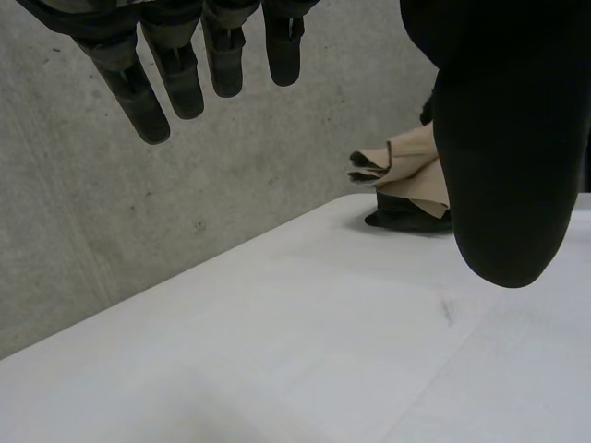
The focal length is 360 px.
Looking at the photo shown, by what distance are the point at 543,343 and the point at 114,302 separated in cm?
63.8

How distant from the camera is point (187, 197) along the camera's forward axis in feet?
2.369

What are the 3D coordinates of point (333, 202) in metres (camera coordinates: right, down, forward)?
(0.099, -0.058, 0.957)

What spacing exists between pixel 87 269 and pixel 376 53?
935 mm

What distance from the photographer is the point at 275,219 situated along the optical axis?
2.844 ft

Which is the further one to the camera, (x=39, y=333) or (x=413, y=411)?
(x=39, y=333)

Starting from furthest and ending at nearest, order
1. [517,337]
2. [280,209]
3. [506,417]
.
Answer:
[280,209] > [517,337] > [506,417]

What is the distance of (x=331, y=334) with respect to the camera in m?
0.396

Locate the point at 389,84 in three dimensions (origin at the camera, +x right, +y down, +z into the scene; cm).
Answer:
(28.4, -42.9, 110.3)

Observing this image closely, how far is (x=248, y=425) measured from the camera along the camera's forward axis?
0.302 meters

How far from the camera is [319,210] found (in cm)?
90.7

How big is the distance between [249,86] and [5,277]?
568 millimetres

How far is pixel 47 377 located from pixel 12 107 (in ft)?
1.283

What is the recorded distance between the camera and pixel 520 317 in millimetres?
351

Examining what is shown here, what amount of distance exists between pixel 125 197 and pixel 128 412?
399 millimetres

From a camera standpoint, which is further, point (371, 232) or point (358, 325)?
point (371, 232)

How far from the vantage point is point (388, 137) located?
1124mm

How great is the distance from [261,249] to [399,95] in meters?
0.729

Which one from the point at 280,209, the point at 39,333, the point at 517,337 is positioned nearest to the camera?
the point at 517,337

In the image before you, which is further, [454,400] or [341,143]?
[341,143]

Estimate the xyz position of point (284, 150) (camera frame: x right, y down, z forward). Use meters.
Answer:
(-0.027, -0.177, 0.869)

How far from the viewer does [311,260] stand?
1.999 ft

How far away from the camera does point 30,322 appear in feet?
1.864
